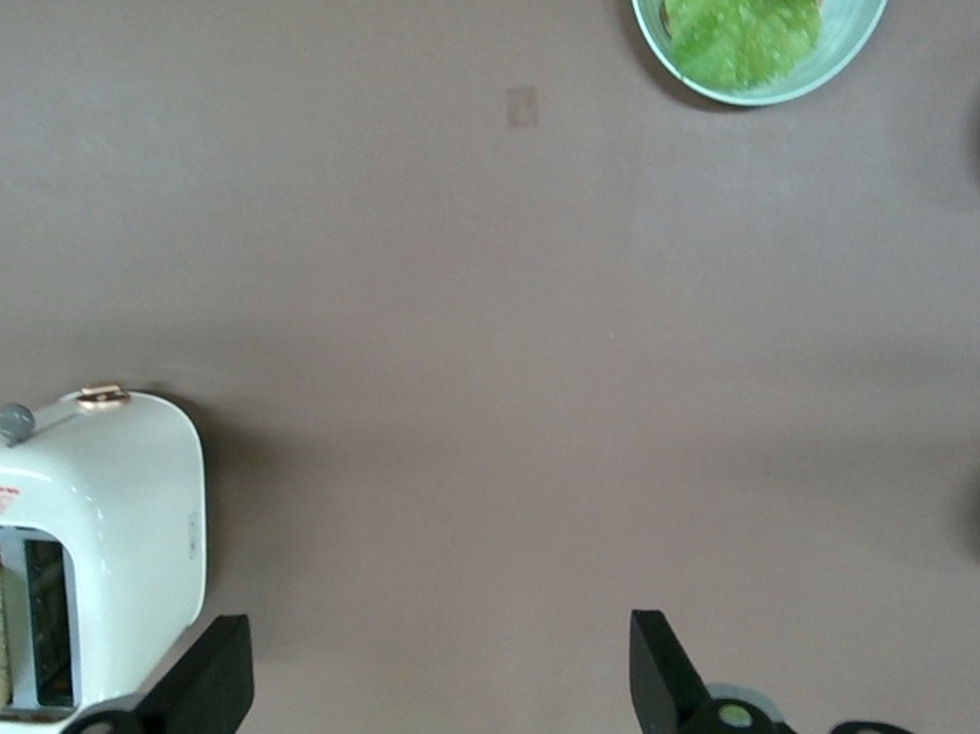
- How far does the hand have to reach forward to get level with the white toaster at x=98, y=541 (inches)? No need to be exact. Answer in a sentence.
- Measured along the approach axis, the fingertips are short of the white toaster at x=98, y=541 by 10 in.
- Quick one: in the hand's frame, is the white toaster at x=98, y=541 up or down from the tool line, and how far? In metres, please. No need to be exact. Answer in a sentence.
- The TCP, moving up or down in the gripper frame to center on the white toaster at x=98, y=541, needs to go 0.07 m down.
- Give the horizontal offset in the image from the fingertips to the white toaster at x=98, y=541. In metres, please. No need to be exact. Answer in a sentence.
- Taken left-right from the claw, the white toaster at x=98, y=541 is located 0.25 m to the left.
